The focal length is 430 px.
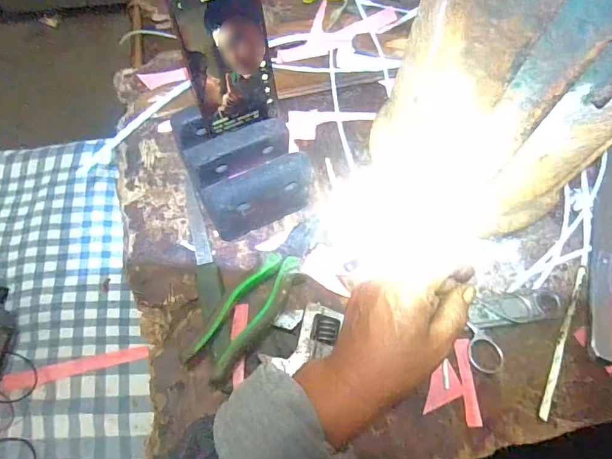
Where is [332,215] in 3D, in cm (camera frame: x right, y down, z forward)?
(2.8, -1.6, 46.5)

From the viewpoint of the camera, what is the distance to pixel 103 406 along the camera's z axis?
55.0 cm

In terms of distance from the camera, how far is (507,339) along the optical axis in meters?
0.420

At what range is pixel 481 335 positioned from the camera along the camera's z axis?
1.308 ft

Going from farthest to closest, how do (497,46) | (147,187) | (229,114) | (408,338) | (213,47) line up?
(147,187)
(229,114)
(213,47)
(408,338)
(497,46)

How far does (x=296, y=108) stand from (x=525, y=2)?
0.304 meters

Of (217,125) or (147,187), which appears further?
(147,187)

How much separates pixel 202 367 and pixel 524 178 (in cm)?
33.0

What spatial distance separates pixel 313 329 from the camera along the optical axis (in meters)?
0.393

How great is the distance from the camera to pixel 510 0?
26.1 centimetres

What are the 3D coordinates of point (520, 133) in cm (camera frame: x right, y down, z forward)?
(16.0, -7.2, 32.4)

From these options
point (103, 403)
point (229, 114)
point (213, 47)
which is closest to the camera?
point (213, 47)

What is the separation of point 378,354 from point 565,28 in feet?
0.793

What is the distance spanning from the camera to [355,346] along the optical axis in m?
0.336

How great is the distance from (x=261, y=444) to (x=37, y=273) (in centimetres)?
48.2

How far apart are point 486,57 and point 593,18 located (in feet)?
0.217

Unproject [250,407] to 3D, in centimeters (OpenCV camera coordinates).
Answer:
(-4.0, 12.6, 30.5)

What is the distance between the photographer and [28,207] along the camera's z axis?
2.111 ft

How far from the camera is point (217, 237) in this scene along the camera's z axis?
438mm

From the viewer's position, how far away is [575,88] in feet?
0.932

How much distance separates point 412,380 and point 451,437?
0.097m

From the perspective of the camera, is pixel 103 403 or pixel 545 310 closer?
pixel 545 310
